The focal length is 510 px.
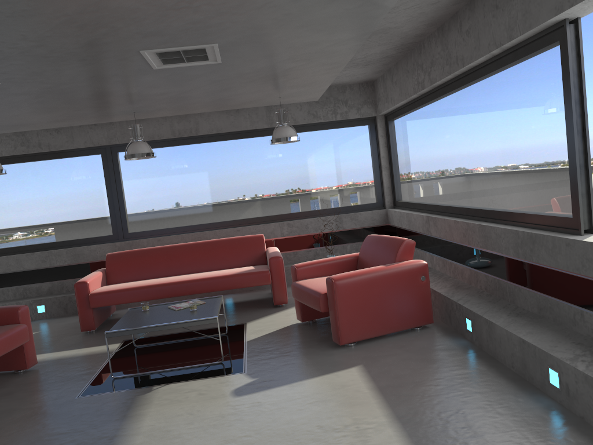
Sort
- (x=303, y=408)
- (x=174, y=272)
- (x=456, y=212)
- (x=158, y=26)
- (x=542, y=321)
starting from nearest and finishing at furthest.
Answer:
1. (x=158, y=26)
2. (x=303, y=408)
3. (x=542, y=321)
4. (x=456, y=212)
5. (x=174, y=272)

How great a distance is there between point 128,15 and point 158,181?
524 cm

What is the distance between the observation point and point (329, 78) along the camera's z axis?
5575 mm

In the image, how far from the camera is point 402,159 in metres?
7.73

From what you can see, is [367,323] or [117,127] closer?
[367,323]

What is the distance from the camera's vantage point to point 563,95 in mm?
3645

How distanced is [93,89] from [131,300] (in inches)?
106

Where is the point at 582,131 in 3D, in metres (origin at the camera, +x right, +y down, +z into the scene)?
(2.00, -0.63, 3.58)

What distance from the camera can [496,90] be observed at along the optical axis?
15.4ft

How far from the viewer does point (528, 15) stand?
12.2 feet

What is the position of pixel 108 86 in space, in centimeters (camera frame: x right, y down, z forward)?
(-173, -125, 470)

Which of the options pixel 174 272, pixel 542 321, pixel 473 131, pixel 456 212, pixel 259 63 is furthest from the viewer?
pixel 174 272

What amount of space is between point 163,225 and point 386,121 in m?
3.89

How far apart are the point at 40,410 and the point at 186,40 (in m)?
3.10

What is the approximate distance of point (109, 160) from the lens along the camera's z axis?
7884mm

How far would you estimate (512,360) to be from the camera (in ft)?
12.4

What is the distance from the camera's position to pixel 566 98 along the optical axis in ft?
11.9

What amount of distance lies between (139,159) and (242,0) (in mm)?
3948

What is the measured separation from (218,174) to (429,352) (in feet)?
15.8

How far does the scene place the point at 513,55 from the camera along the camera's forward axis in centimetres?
423

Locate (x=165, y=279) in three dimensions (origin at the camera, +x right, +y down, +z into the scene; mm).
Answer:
(-1690, 735, 6615)

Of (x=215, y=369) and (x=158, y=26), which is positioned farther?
(x=215, y=369)

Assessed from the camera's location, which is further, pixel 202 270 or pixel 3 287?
pixel 3 287
